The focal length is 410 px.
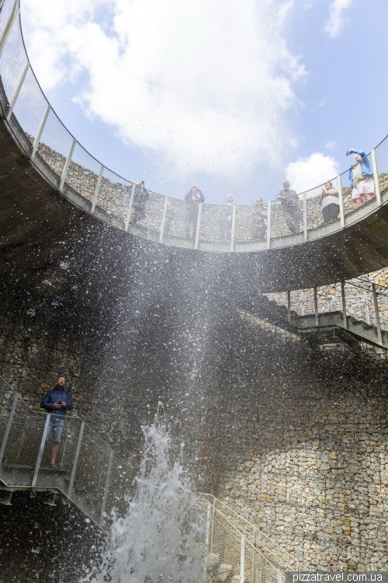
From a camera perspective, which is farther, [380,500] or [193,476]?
[193,476]

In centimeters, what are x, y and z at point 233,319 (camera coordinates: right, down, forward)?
(104, 75, 1098)

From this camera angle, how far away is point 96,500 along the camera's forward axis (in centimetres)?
597

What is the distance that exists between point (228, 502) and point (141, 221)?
6.62 meters

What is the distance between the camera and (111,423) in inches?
400

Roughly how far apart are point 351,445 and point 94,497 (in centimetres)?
544

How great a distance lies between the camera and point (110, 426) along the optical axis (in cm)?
1013

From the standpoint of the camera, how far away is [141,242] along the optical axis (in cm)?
834

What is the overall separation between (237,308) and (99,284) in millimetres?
3468

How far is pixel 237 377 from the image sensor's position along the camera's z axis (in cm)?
1041

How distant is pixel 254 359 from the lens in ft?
34.3

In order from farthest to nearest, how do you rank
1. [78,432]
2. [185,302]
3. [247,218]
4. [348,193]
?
[185,302] → [247,218] → [348,193] → [78,432]

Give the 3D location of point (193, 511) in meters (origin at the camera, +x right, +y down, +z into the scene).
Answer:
(-0.01, 3.54, 6.66)

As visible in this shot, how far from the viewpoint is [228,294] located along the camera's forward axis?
10070 millimetres

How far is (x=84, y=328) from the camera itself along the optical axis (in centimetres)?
1073

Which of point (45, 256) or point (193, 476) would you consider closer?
point (45, 256)

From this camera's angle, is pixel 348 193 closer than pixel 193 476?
Yes

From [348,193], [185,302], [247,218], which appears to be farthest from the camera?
[185,302]

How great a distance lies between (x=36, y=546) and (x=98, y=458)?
2.70m

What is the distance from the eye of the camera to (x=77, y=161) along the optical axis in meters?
7.17

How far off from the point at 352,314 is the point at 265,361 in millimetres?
2385

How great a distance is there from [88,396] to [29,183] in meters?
5.80

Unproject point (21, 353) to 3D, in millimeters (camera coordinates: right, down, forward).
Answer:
(-3822, 1365, 9125)
